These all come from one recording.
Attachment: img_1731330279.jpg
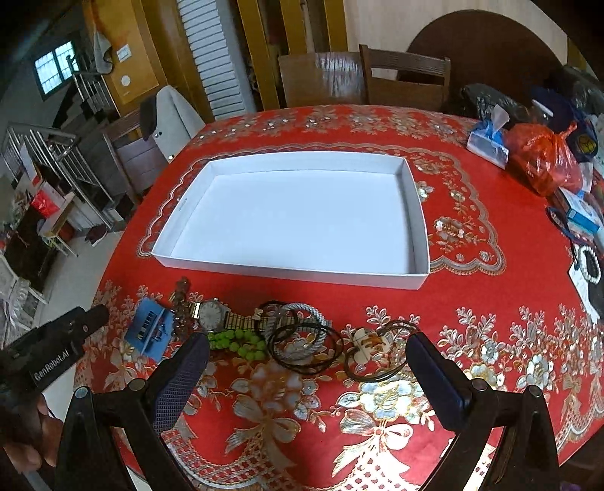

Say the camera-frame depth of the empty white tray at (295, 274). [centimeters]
23.8 cm

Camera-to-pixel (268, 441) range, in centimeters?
16.9 cm

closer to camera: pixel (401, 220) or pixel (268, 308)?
pixel (268, 308)

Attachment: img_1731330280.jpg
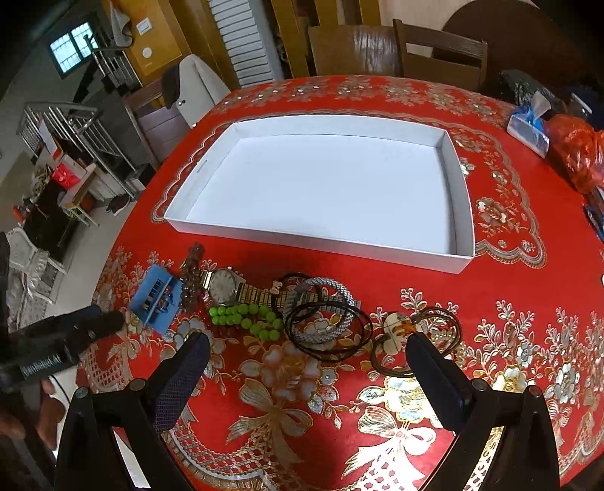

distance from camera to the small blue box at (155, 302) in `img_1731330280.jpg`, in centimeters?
19.9 cm

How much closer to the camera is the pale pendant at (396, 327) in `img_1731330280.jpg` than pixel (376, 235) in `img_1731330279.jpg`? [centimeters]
9.8 cm

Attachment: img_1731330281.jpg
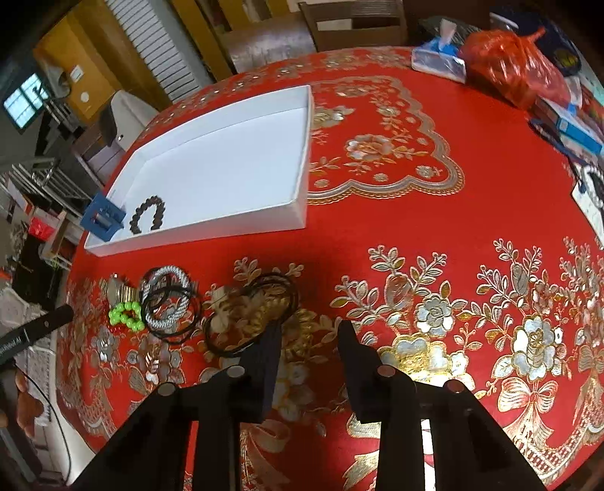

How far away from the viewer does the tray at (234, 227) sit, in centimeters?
17.7 cm

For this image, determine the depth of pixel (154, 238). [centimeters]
19.8 cm

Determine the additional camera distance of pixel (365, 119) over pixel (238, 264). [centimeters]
4.2 cm

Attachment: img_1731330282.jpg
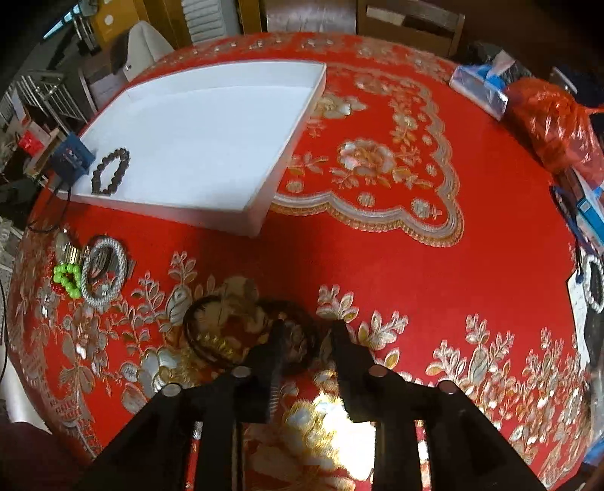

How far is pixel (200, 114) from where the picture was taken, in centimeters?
19.7 cm

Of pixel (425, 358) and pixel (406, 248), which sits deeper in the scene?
pixel (406, 248)

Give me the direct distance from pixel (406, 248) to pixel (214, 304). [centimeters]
12.8 cm

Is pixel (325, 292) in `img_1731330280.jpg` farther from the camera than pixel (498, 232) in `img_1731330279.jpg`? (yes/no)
no

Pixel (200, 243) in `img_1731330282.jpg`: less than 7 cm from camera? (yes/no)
no

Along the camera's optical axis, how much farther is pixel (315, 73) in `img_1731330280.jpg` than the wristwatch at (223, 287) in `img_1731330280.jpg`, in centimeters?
58.6 cm

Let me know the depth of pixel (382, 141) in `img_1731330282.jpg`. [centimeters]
17.8 cm

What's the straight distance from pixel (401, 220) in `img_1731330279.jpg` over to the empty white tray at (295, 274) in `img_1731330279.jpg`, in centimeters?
15.8 cm

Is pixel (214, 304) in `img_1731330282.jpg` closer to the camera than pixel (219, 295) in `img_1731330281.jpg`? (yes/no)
yes

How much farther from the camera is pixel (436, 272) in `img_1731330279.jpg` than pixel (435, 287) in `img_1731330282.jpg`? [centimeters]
10.3 cm

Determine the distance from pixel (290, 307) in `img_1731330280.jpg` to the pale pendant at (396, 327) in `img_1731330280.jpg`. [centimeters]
9.0 cm

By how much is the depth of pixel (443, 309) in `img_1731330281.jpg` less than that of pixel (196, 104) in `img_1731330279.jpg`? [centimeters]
73.3 cm

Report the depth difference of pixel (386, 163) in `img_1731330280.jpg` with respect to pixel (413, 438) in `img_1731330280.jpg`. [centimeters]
12.7 cm

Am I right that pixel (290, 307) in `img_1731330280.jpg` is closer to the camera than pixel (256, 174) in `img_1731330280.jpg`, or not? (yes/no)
yes

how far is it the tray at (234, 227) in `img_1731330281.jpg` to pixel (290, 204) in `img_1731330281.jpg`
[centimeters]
5.5 cm

